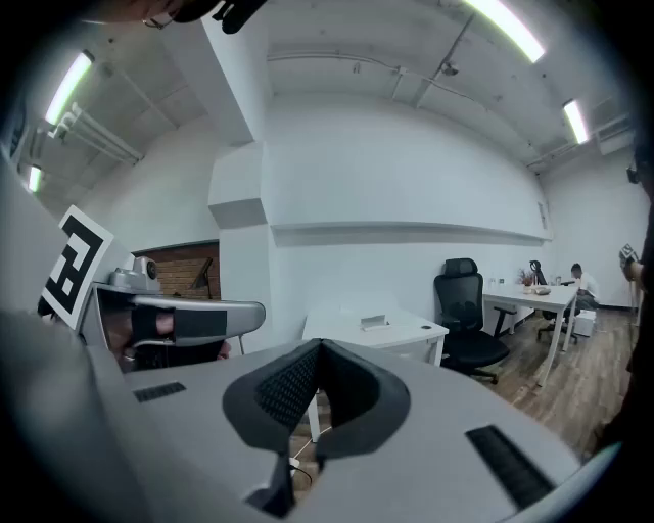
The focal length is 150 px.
how far away is the spot at pixel [195, 275] from the camera in this shot
a: 27.9 inches
b: 44.9 inches
b: 44.9 inches
Does the spot at pixel [427, 336] lie beyond 40 inches of the camera?
a: No
b: Yes
a: No
Determine whether the spot at pixel [422, 242] or the spot at pixel [319, 176] is closer to the camera.
a: the spot at pixel [422, 242]
b: the spot at pixel [319, 176]
b: the spot at pixel [319, 176]
